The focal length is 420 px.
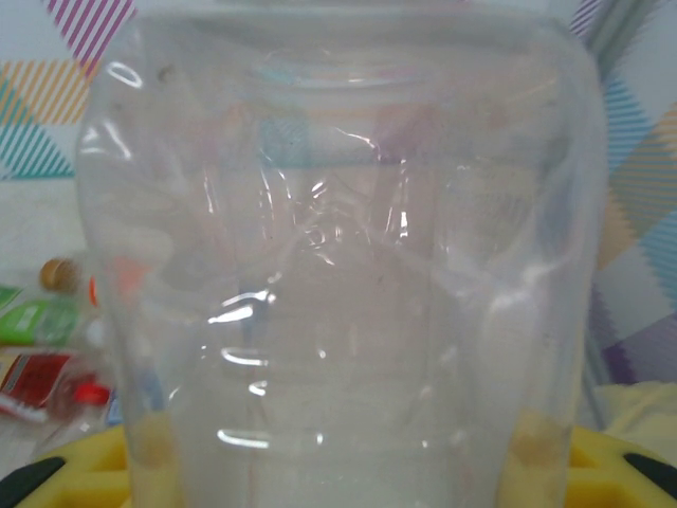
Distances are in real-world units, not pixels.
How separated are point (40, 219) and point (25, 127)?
0.393 ft

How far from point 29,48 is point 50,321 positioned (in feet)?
0.98

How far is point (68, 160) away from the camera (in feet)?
1.93

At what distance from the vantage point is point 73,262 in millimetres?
488

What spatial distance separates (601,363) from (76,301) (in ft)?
2.04

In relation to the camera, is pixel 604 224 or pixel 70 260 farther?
pixel 604 224

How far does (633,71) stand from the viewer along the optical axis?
45.8 cm

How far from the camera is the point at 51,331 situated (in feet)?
1.37

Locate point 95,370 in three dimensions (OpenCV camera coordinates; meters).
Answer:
(-0.247, 0.120, 0.429)

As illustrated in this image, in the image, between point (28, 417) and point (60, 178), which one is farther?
point (60, 178)

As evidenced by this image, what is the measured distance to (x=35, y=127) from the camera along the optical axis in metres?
0.54

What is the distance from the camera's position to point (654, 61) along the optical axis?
430 millimetres

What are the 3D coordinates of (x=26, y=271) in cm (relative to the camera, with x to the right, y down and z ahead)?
(-38.0, 2.0, 51.0)

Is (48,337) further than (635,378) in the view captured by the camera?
No

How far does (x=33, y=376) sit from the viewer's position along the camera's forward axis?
382 millimetres

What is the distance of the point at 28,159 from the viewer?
1.906 ft

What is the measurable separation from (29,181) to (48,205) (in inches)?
2.40

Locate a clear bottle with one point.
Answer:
(339, 265)
